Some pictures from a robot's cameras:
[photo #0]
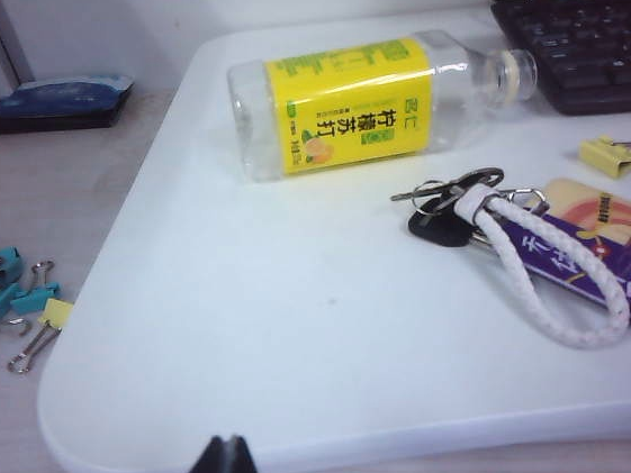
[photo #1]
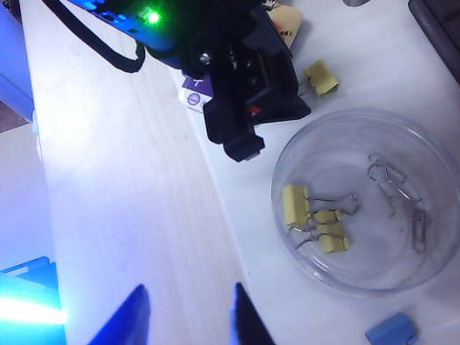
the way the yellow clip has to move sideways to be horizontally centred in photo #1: left.
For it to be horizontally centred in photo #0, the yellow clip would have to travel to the left.
